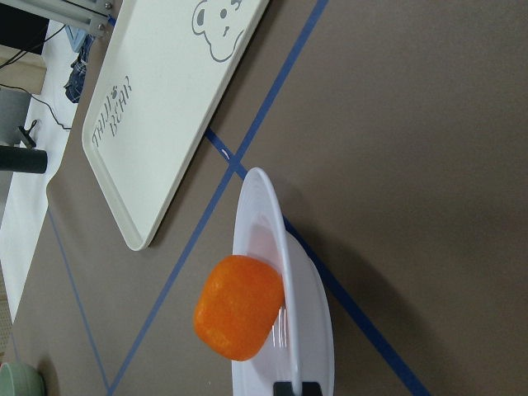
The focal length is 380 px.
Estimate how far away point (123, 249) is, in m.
0.516
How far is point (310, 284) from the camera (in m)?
0.204
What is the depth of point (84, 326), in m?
0.602
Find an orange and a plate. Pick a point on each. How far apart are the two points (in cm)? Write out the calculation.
Orange: at (241, 300), depth ≈ 20.8 cm
Plate: at (295, 355), depth ≈ 14.7 cm
Difference in the image plane ≈ 2.5 cm
Depth difference = 20.8 − 14.7 = 6.1 cm
Distance = √(difference in the image plane² + depth difference²) = √(2.5² + 6.1²) = 6.6 cm
